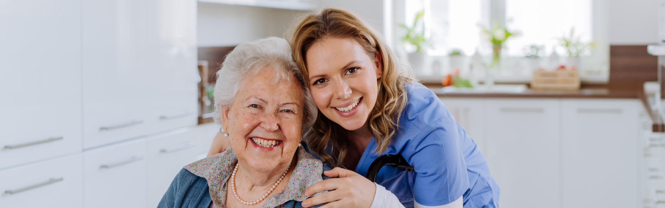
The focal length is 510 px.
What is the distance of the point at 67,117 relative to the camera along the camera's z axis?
197 centimetres

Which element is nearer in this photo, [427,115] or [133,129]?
[427,115]

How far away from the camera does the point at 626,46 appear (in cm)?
368

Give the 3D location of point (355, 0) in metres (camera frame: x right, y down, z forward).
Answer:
(0.19, -0.86, 4.22)

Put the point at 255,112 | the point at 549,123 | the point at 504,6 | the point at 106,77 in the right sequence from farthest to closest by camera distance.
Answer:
the point at 504,6 > the point at 549,123 > the point at 106,77 > the point at 255,112

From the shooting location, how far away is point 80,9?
6.60 feet

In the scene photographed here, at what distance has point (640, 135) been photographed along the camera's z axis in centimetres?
325

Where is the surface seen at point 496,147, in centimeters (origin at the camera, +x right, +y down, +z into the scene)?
(114, 30, 352)

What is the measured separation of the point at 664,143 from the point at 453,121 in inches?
46.2

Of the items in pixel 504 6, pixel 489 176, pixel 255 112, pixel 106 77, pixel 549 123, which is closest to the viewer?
pixel 255 112

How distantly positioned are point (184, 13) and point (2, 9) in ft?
3.55

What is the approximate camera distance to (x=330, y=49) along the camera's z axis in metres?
1.28

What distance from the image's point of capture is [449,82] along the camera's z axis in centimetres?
405

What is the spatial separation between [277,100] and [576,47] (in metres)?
3.41

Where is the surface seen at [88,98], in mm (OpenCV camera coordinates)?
(-994, -20, 2070)

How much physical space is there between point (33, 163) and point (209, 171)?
2.91ft

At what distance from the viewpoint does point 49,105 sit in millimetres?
1887

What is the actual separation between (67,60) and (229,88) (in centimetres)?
98

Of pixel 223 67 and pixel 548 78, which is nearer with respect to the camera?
pixel 223 67

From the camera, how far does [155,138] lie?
249 cm

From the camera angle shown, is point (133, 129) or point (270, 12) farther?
point (270, 12)

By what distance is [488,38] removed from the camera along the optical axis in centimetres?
404

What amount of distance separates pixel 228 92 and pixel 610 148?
2.89 meters
